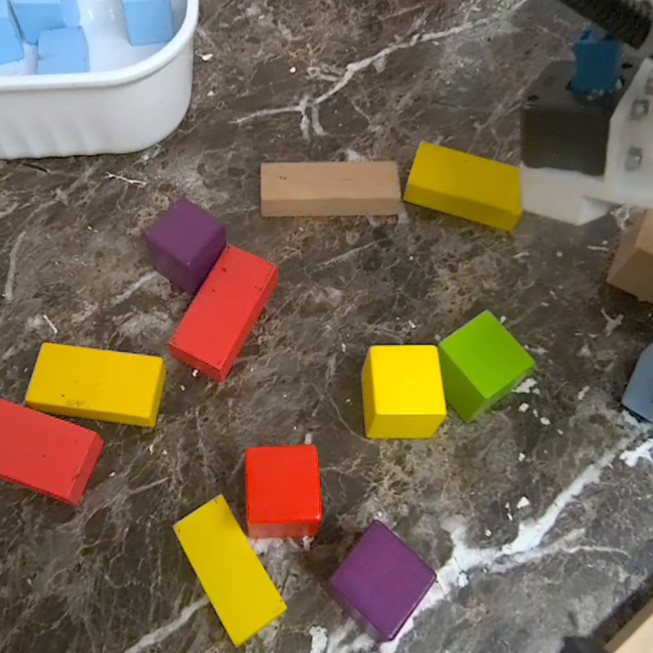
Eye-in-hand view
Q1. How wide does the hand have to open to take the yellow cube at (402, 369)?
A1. 34 mm

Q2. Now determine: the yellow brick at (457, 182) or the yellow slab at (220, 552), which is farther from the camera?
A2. the yellow brick

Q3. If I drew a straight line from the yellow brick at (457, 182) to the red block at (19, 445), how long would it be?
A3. 250 mm

